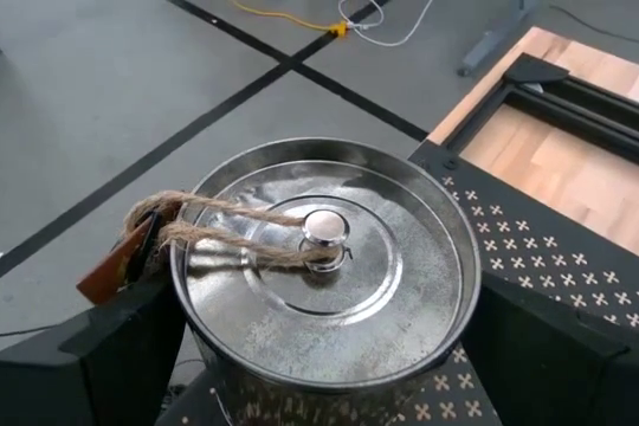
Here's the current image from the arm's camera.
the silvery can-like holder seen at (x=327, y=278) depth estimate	0.10m
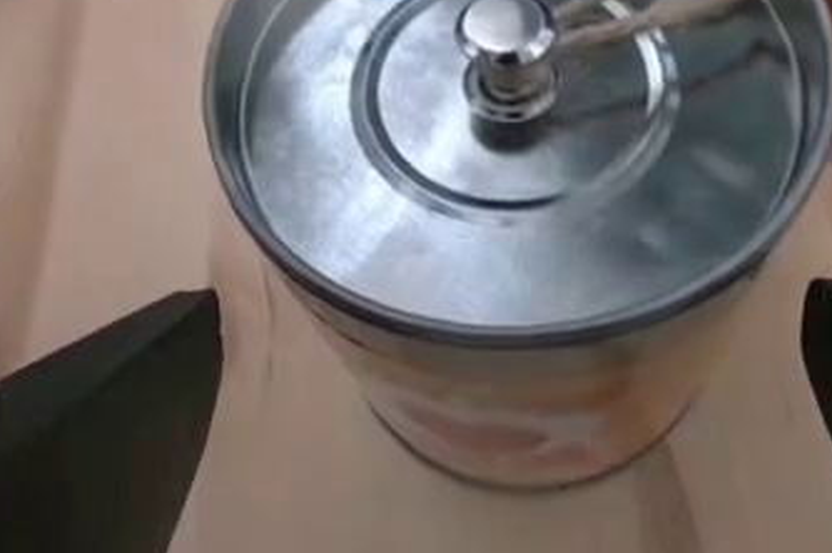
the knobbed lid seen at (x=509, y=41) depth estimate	0.09m
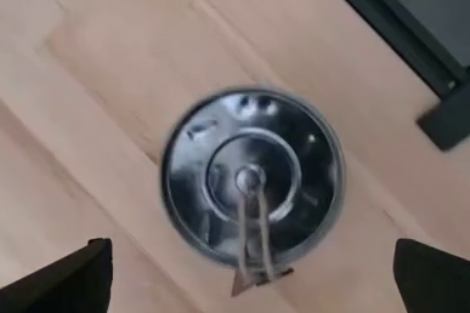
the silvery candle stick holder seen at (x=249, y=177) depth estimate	0.16m
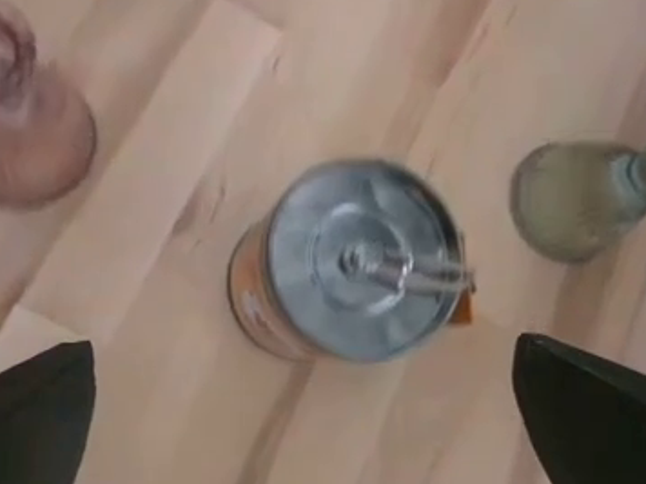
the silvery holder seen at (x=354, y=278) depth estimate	0.21m
